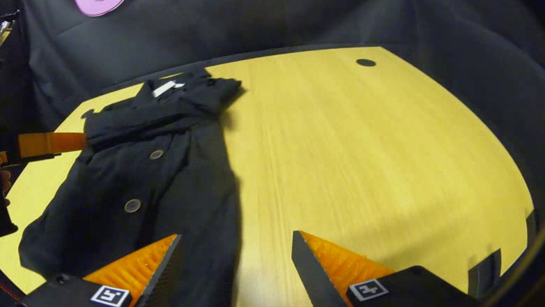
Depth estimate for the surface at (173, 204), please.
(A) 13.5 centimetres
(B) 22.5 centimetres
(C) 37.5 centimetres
(B) 22.5 centimetres
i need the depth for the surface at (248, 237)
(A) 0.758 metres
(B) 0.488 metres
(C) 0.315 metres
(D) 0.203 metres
(D) 0.203 metres
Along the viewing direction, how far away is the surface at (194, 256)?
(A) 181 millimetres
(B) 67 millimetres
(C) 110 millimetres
(A) 181 millimetres
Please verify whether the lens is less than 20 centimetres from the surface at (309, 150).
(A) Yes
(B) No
(B) No
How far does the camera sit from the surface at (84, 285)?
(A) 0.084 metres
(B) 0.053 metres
(B) 0.053 metres
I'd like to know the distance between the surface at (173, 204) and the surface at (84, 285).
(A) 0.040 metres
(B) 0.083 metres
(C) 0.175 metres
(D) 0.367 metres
(C) 0.175 metres
